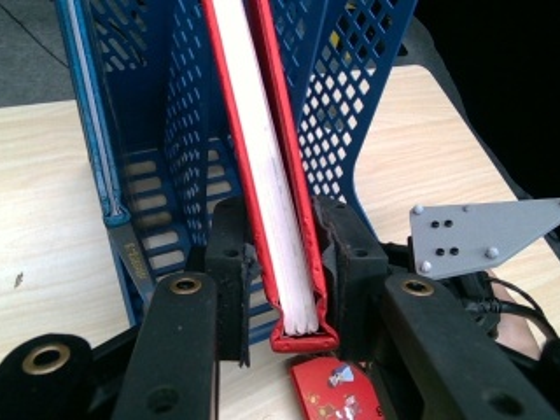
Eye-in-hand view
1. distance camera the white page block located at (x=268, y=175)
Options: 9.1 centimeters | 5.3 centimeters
9.1 centimeters
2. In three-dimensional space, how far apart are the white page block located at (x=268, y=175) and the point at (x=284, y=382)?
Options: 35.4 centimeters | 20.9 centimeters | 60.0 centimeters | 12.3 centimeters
35.4 centimeters
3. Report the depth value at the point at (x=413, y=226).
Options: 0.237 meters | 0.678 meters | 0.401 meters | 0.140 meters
0.237 meters
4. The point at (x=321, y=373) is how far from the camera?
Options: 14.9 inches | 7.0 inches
14.9 inches
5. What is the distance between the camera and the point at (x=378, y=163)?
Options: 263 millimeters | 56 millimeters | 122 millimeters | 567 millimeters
567 millimeters
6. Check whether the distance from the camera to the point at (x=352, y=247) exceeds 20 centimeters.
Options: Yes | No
No
